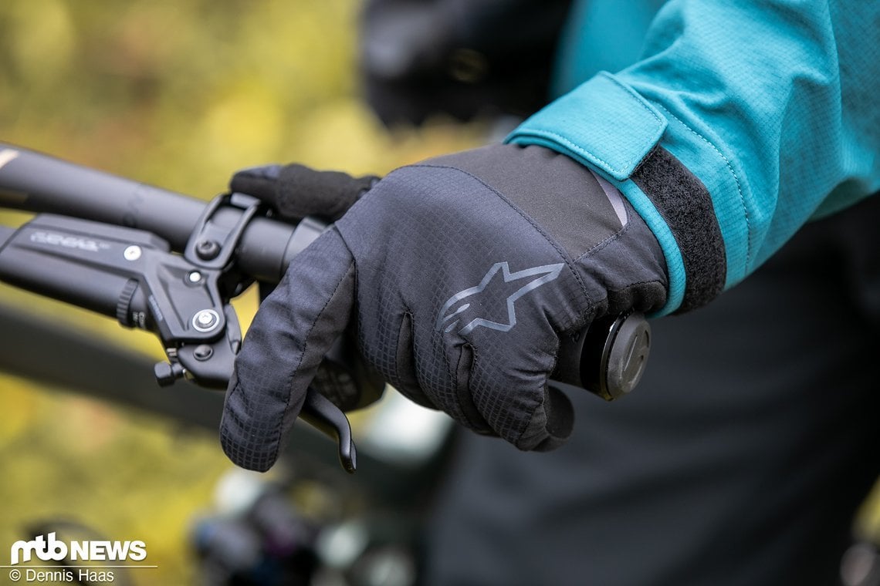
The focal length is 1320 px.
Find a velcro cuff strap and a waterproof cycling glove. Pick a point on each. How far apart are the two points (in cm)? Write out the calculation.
Velcro cuff strap: pixel (597, 126), depth ≈ 54.6 cm
Waterproof cycling glove: pixel (446, 293), depth ≈ 52.6 cm
Offset in the image plane ≈ 9.3 cm
Depth offset = 54.6 - 52.6 = 2.0 cm
Distance = sqrt(offset in the image plane^2 + depth offset^2) = sqrt(9.3^2 + 2.0^2) = 9.5 cm
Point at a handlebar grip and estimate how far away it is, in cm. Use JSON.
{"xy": [607, 356], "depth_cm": 53.1}
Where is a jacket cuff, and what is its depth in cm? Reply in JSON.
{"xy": [641, 178], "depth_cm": 54.0}
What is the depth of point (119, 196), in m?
0.591
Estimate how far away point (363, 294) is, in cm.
53.7
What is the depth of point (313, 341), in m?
0.526
